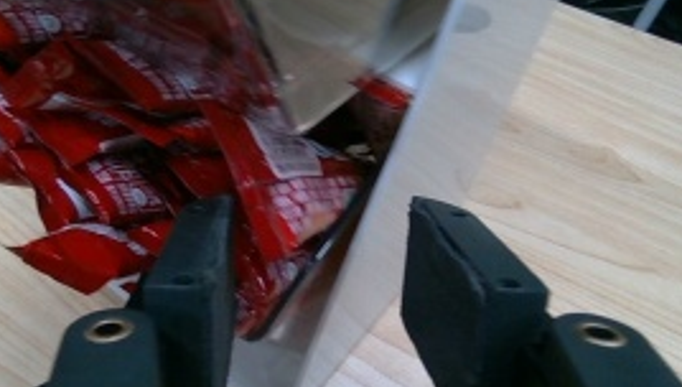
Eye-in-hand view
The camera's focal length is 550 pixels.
<question>What is the distance between the camera and the surface at (477, 380)? Roughly is fine.</question>
<answer>0.08 meters</answer>
<question>Which of the surface at (650, 103) and the surface at (492, 62) is at the greater distance from the camera?</question>
<answer>the surface at (650, 103)</answer>
<question>The surface at (8, 131) and the surface at (571, 123): distance? Roughly is fine.</question>
<answer>0.31 meters</answer>
<question>Checking: how far is the surface at (571, 123) from my camera right now? Roughly is fine.</question>
<answer>0.35 meters</answer>
<question>Which one is farther, camera-wise: the surface at (299, 166) or the surface at (591, 1)?</question>
<answer>the surface at (591, 1)</answer>
<question>What depth does the camera see the surface at (8, 131) at? Roughly is fine.</question>
<answer>0.13 meters</answer>
